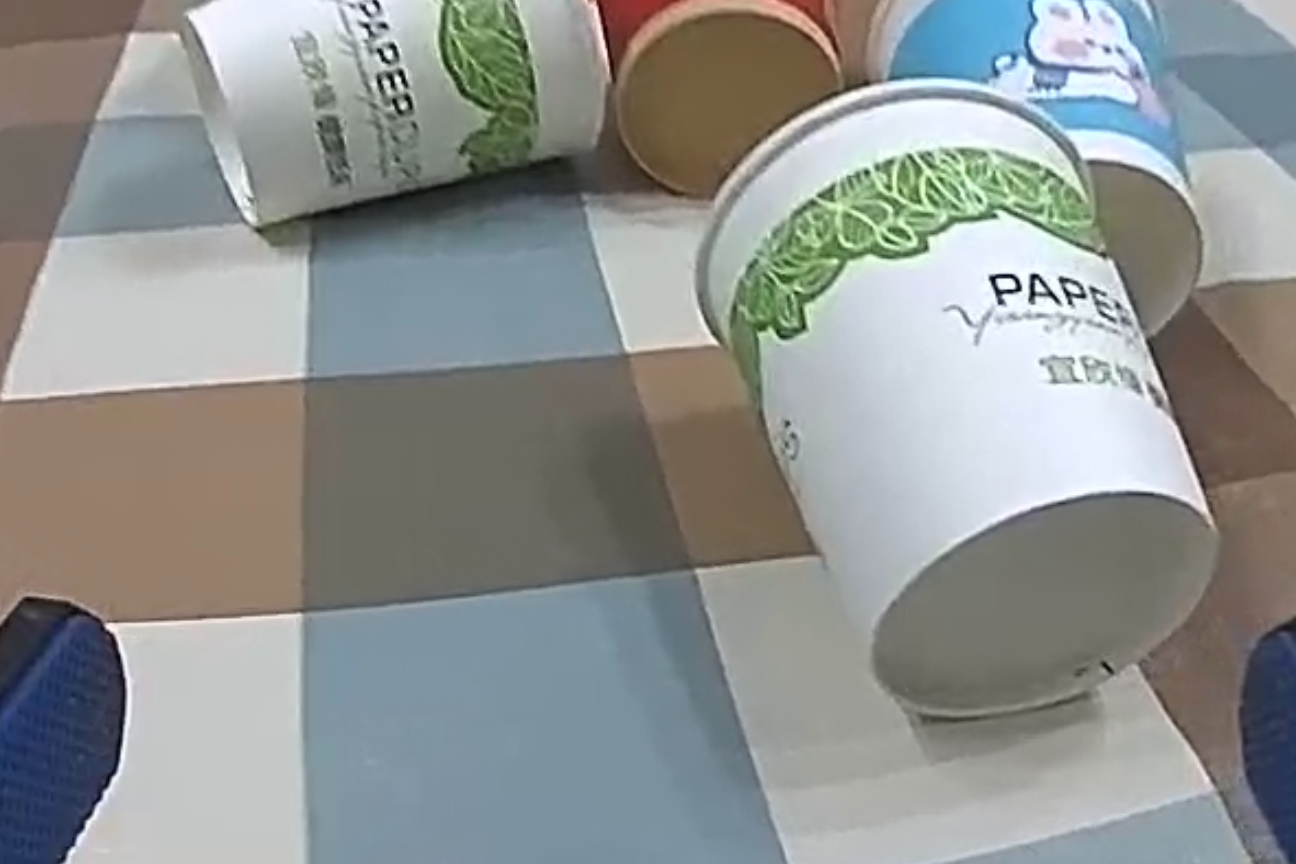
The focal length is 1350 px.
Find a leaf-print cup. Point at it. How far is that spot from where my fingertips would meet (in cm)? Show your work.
Where the fingertips would meet: at (681, 596), depth ~ 13.1 cm
Leaf-print cup: at (915, 297), depth ~ 21.3 cm
Forward = object depth - fingertip depth = 21.3 - 13.1 = 8.2 cm
Right of the fingertips ~ 3.7 cm
Down from the fingertips ~ -2.6 cm
Straight-line distance = sqrt(forward**2 + right**2 + down**2) = sqrt(8.2**2 + 3.7**2 + (-2.6)**2) = 9.4 cm
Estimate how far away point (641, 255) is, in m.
0.349
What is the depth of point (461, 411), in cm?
29.0
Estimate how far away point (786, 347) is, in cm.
22.9
